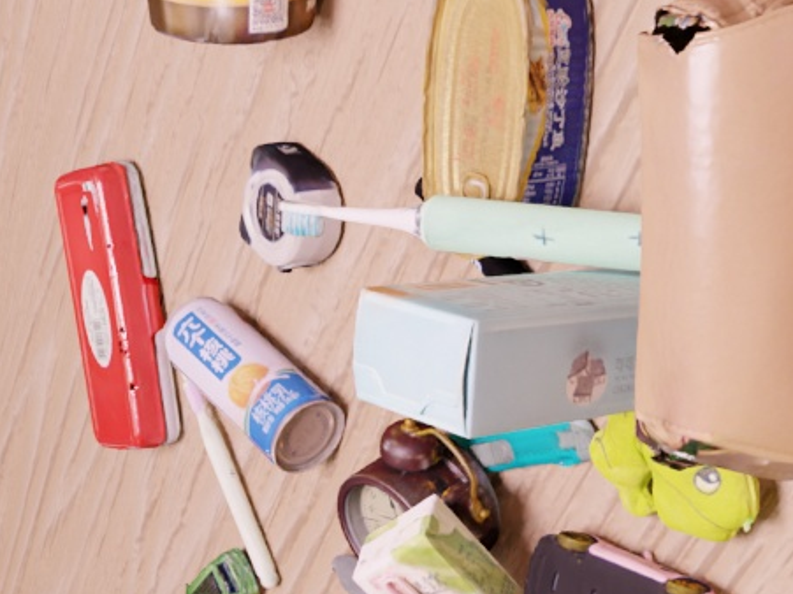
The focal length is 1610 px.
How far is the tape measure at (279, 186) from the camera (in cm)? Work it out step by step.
Edge pixels: (287, 141), (287, 272)
Physical size across the view ≈ 7.7 cm
Size in pixels = 272 − 141 = 131 px
Distance = focal length × physical size ÷ size in pixels = 1610 × 7.7 ÷ 131 = 94.6 cm
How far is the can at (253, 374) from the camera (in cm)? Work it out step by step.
Edge pixels: (176, 311), (331, 455)
Physical size across the view ≈ 13.3 cm
Size in pixels = √((331 − 176)² + (455 − 311)²) = 212 px
Distance = focal length × physical size ÷ size in pixels = 1610 × 13.3 ÷ 212 = 101.0 cm
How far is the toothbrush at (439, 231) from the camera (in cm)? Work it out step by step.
Edge pixels: (279, 209), (639, 243)
Physical size across the view ≈ 17.0 cm
Size in pixels = √((639 − 279)² + (243 − 209)²) = 362 px
Distance = focal length × physical size ÷ size in pixels = 1610 × 17.0 ÷ 362 = 75.6 cm
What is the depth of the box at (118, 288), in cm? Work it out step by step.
Edge pixels: (96, 165), (141, 449)
Physical size across the view ≈ 20.4 cm
Size in pixels = √((141 − 96)² + (449 − 165)²) = 288 px
Distance = focal length × physical size ÷ size in pixels = 1610 × 20.4 ÷ 288 = 114.0 cm
